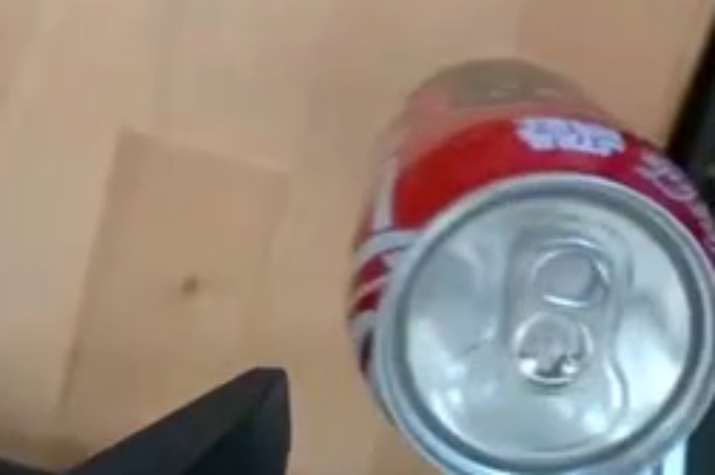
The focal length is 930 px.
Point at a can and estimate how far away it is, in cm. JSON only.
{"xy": [536, 251], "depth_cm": 13.8}
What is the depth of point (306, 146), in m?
0.255
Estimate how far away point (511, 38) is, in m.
0.250
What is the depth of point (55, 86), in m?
0.246
